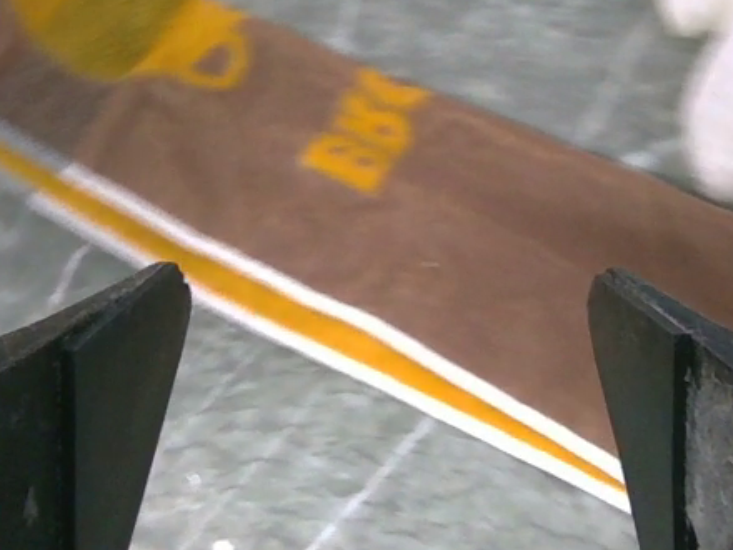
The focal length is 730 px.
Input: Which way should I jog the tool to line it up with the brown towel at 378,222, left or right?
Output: Left
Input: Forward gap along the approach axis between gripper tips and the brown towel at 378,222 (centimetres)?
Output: 11.5 centimetres
